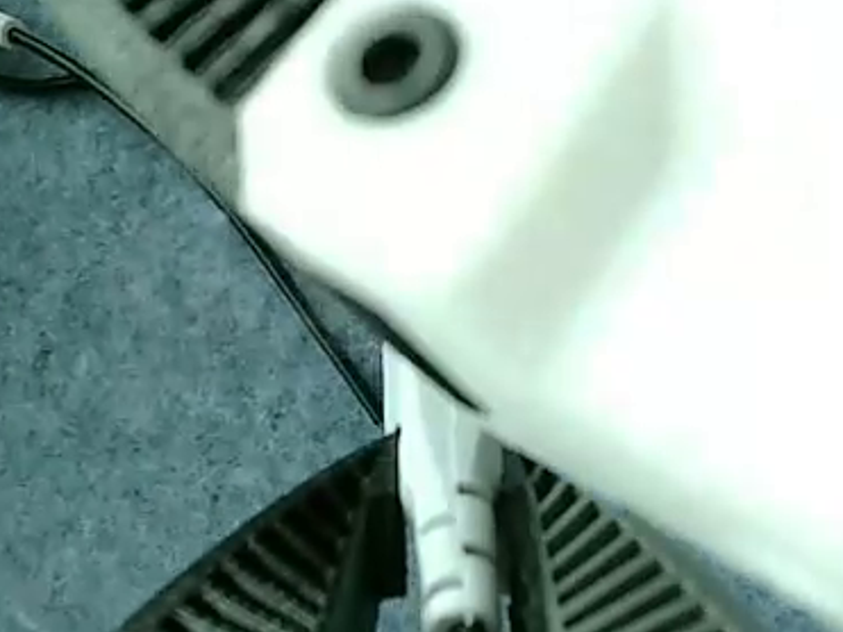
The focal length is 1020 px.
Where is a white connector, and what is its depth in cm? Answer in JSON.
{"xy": [451, 460], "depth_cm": 12.2}
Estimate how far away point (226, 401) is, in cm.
23.3
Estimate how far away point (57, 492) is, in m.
0.243
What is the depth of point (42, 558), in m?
0.242
